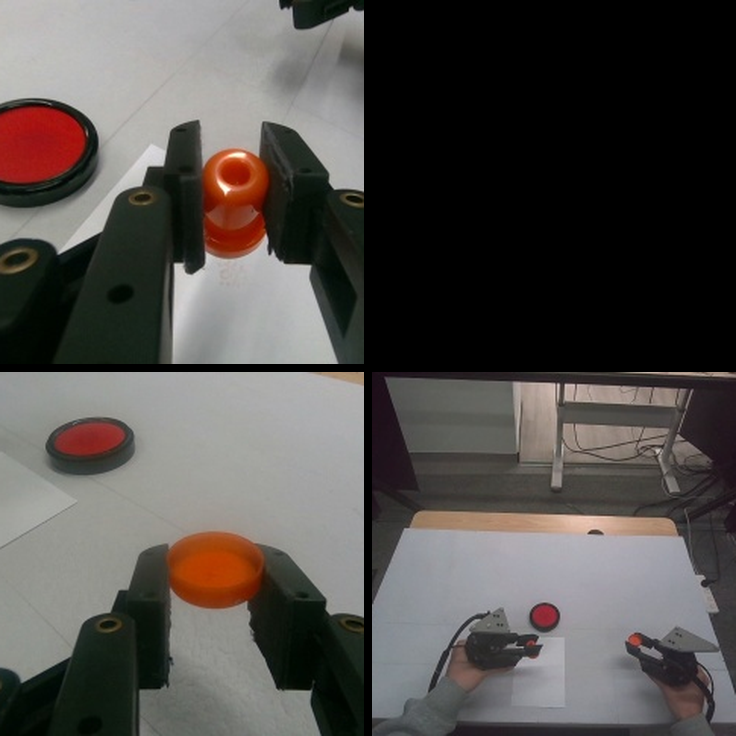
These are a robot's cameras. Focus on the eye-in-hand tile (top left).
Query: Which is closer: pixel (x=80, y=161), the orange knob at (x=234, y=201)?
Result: The orange knob at (x=234, y=201).
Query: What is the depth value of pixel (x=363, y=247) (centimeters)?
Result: 5.7 centimeters.
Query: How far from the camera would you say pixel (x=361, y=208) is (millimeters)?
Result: 68 millimeters.
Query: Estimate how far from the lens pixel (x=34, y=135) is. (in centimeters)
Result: 18.5 centimeters.
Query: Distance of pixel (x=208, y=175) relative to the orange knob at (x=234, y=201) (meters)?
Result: 0.010 meters.
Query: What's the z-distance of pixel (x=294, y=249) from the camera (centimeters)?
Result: 8.2 centimeters.
